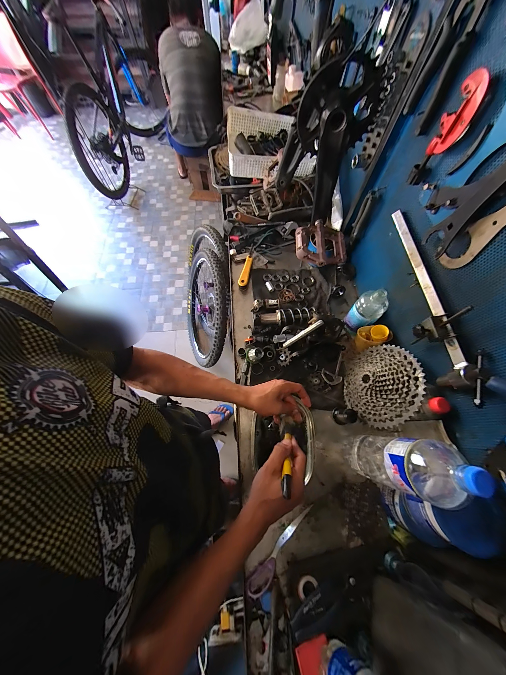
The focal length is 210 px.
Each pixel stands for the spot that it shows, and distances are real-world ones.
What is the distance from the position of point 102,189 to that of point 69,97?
0.590 m

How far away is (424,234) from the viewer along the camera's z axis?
0.432 meters

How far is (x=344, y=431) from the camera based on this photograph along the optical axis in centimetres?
56.9

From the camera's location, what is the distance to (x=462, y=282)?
1.284ft

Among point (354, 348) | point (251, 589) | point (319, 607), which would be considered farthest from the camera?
point (354, 348)

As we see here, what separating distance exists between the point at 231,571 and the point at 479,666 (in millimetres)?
337

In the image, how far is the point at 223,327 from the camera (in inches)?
40.22

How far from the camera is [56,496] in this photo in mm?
171

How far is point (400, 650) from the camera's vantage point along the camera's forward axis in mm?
321

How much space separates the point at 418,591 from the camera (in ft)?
1.226

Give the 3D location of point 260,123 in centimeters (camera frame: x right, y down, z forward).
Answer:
(2.8, -82.4, 82.9)

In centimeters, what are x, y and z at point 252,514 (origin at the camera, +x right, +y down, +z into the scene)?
(-0.1, 27.3, 33.1)

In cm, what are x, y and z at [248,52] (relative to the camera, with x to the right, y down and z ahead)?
(-2.7, -175.0, 132.0)

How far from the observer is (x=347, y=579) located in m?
0.409

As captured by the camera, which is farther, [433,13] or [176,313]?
[176,313]

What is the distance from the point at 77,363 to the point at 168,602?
0.347 metres

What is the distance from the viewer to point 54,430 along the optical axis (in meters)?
0.183

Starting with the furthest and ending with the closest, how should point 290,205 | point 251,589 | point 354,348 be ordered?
point 290,205
point 354,348
point 251,589

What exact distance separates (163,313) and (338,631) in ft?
5.497

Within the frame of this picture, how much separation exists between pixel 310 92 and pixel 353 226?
0.452m

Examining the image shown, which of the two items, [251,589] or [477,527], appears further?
[251,589]

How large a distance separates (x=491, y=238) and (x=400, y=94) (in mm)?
424

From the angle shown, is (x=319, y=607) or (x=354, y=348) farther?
(x=354, y=348)
